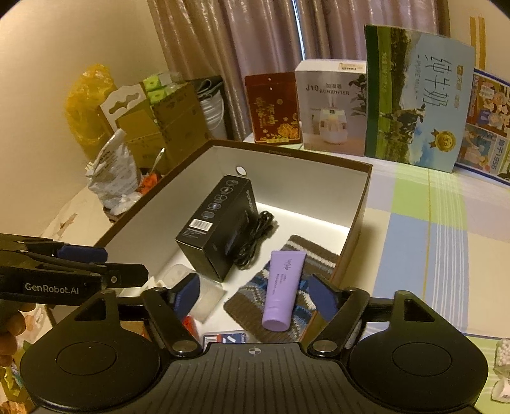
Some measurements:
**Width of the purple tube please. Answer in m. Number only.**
0.032

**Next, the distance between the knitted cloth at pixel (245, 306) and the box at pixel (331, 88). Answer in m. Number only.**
0.387

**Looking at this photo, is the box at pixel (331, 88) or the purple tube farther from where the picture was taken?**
box

